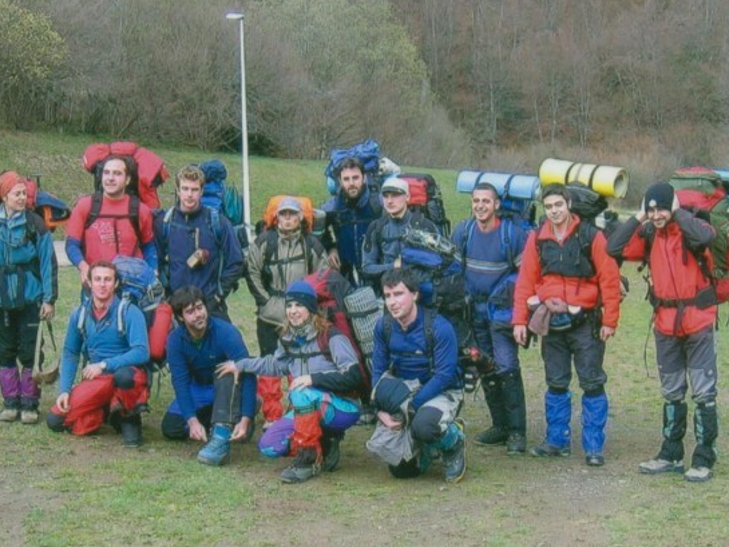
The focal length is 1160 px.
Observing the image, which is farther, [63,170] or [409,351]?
[63,170]

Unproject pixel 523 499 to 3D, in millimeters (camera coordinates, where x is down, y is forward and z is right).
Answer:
(1467, 7622, 1037)

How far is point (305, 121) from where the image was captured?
50.9 meters

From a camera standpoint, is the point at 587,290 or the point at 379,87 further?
the point at 379,87

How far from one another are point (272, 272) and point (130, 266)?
120 cm

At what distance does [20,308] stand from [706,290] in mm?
5047

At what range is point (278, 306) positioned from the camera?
9.21 m

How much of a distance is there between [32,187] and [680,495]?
5.23m

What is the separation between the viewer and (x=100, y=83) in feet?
140

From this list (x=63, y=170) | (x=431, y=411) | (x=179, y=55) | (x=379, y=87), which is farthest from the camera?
(x=379, y=87)

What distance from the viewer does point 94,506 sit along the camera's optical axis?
23.7 ft

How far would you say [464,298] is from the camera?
854cm

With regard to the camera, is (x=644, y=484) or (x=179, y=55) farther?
(x=179, y=55)

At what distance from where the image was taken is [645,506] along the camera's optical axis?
7.46 m

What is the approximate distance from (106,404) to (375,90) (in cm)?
5097

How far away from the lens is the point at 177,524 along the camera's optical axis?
6.94m

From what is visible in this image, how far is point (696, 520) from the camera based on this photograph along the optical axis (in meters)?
7.19

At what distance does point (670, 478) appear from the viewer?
26.7 feet

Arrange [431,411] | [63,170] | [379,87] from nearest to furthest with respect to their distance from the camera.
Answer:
[431,411] → [63,170] → [379,87]

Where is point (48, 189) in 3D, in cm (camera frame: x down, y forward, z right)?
(-255, 3538, -949)

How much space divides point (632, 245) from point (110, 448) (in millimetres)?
3978

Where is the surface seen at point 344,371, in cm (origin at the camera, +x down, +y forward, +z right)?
(66, 799, -13)

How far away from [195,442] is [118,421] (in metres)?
0.61
